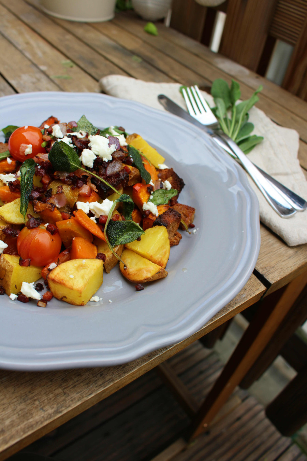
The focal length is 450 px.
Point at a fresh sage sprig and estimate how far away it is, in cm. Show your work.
Position in the image: (234, 113)
Edge pixels: (221, 78), (250, 150)
Size in the image = √((250 - 221)² + (150 - 78)²) = 78 px
True size ≈ 8.7 cm
Depth = focal length × true size / size in the image = 450 × 8.7 / 78 = 50.2 cm
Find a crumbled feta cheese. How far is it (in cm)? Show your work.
Position in the image: (101, 147)
Edge pixels: (89, 134), (111, 159)
Size in the image = √((111 - 89)² + (159 - 134)²) = 33 px
True size ≈ 2.5 cm
Depth = focal length × true size / size in the image = 450 × 2.5 / 33 = 34.1 cm
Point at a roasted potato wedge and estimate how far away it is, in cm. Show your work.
Position in the image: (76, 280)
Edge pixels: (50, 290), (103, 269)
Size in the image = √((103 - 50)² + (290 - 269)²) = 57 px
True size ≈ 3.7 cm
Depth = focal length × true size / size in the image = 450 × 3.7 / 57 = 29.2 cm
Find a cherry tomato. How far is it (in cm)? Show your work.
Position in the image: (39, 246)
Edge pixels: (17, 240), (59, 251)
Size in the image = √((59 - 17)² + (251 - 240)²) = 43 px
True size ≈ 3.0 cm
Depth = focal length × true size / size in the image = 450 × 3.0 / 43 = 31.4 cm
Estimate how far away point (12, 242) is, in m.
0.333
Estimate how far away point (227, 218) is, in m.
0.361
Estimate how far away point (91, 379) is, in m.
0.283
